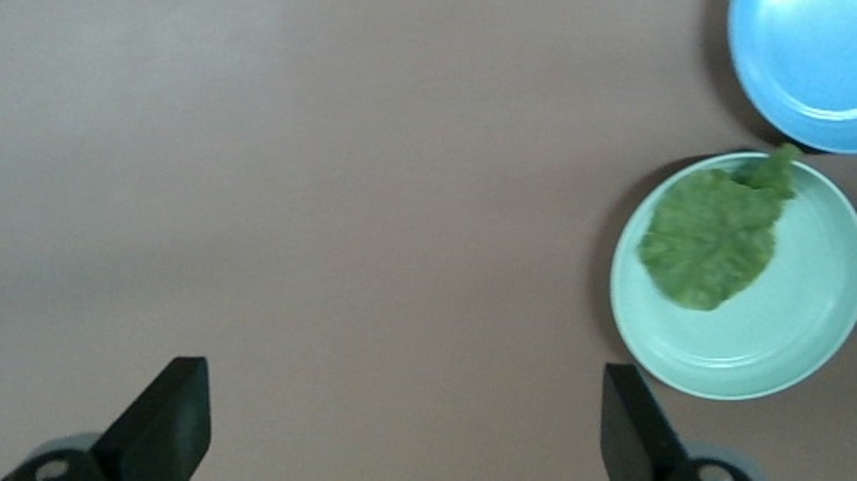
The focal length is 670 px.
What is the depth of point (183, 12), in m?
0.50
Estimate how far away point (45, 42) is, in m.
0.50
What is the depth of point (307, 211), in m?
0.52
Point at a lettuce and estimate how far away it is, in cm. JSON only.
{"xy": [709, 240], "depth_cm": 51.7}
